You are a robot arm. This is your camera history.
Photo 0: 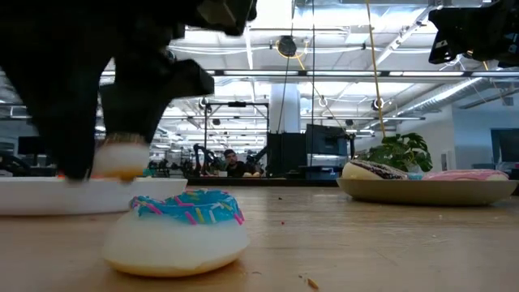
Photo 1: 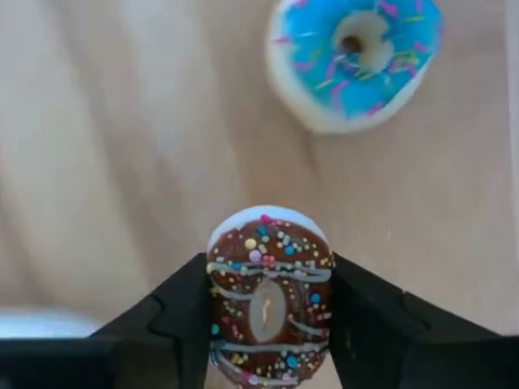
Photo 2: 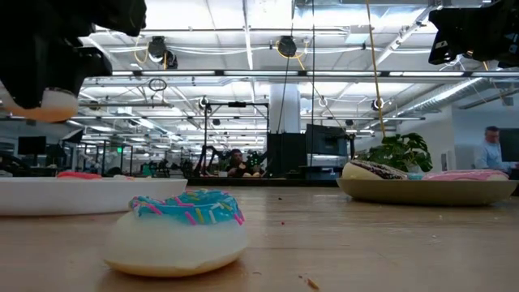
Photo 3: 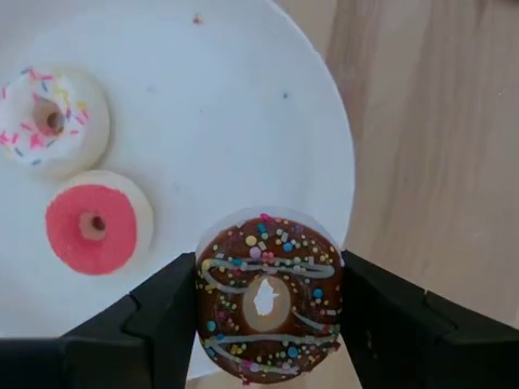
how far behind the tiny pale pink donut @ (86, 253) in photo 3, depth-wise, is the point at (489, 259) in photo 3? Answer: 0.054 m
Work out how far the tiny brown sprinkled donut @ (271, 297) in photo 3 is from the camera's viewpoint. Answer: 0.090 m
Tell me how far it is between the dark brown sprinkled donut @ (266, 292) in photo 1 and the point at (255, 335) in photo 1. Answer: 0.011 m
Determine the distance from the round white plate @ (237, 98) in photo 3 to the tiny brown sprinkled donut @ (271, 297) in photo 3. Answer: 0.103 m
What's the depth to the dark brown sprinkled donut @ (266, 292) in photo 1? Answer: 0.083 m
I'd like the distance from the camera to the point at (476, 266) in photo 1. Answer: 0.143 m
